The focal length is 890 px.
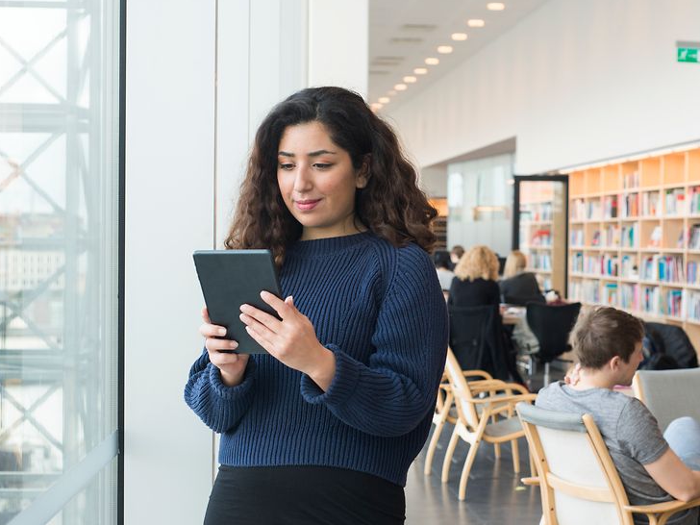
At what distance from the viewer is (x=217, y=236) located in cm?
215

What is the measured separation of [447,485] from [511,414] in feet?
2.48

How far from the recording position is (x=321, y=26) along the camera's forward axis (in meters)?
3.24

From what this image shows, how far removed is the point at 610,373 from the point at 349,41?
1.56m

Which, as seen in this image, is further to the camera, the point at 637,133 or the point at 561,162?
the point at 561,162

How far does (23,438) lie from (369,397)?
0.54 metres

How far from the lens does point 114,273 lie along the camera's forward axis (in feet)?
6.03

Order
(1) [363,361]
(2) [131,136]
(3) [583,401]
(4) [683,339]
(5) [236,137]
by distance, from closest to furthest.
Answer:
(1) [363,361], (2) [131,136], (5) [236,137], (3) [583,401], (4) [683,339]

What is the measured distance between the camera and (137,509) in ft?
6.58

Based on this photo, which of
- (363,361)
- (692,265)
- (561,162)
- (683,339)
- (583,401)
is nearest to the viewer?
(363,361)

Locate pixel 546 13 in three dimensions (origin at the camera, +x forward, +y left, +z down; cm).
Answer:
(1278, -282, -357)

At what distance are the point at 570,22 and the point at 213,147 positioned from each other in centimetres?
1078

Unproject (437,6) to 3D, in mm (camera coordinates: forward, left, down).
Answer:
(12471, -1219, -3590)

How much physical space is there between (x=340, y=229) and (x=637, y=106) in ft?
29.6

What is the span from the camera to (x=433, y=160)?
797 inches

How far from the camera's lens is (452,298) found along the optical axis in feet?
28.0

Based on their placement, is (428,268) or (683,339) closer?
(428,268)

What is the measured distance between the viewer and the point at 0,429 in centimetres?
110

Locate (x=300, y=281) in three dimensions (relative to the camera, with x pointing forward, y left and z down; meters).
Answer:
(1.66, 0.09, 0.04)

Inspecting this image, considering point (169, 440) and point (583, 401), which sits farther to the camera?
point (583, 401)

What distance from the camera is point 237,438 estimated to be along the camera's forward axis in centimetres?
161

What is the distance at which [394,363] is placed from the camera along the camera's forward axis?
1516 mm

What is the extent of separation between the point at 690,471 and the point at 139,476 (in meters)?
2.05
